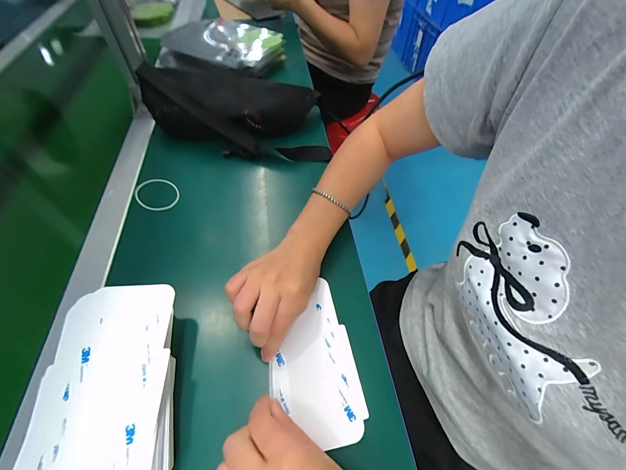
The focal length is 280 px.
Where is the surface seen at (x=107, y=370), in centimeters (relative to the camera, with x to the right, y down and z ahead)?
(-16.5, 10.8, 22.7)

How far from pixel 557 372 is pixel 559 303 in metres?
0.047

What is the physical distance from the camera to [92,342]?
0.238m

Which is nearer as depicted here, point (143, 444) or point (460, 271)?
point (143, 444)

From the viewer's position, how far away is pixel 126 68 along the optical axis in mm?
435

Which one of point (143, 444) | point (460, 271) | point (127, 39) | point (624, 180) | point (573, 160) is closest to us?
point (624, 180)

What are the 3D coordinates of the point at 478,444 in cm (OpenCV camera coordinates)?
(18.4, 23.2, 31.5)

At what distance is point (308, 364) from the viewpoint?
28.2cm

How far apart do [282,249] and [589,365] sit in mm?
253

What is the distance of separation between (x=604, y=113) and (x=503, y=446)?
1.112 ft

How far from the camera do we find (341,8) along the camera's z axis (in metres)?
0.757

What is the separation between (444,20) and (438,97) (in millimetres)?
1798

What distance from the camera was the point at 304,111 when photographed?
0.481 meters

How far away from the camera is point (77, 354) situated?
0.759ft

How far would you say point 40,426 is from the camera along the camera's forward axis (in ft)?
0.667

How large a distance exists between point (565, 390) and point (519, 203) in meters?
0.131

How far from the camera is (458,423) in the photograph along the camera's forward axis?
328mm

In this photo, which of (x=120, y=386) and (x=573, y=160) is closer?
(x=573, y=160)

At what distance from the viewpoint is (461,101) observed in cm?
25.7

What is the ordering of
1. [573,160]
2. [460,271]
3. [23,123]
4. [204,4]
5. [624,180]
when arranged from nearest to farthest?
[624,180]
[573,160]
[460,271]
[23,123]
[204,4]

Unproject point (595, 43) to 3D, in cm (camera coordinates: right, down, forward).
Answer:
(16.7, -11.3, 16.7)

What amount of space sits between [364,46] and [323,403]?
2.825ft

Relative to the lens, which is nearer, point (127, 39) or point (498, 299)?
point (498, 299)
